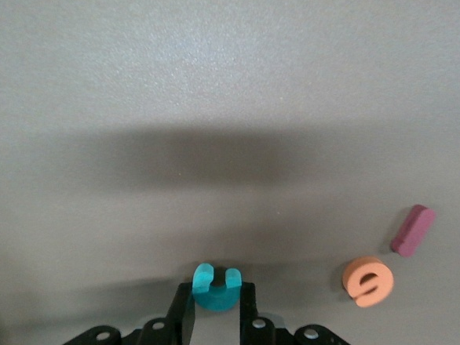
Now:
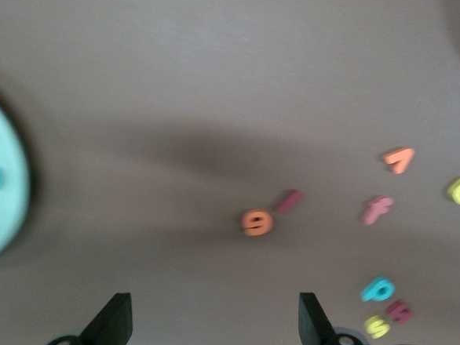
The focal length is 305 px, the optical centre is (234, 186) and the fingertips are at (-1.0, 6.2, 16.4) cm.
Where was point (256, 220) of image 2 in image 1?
[368, 280]
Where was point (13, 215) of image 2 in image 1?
out of view
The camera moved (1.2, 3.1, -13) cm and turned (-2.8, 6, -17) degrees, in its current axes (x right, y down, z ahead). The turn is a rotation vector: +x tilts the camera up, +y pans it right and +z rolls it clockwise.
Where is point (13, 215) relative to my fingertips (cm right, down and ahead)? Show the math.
In image 1: out of view, so can't triangulate
Depth ≈ 25.6 cm
Right of the camera ≈ -18.8 cm
Down from the camera ≈ 2.5 cm
Offset = (right, down, depth) − fingertips = (-18.8, 2.5, 25.6) − (-1.0, 6.2, 16.4) = (-17.8, -3.7, 9.2) cm
Between the fingers? no
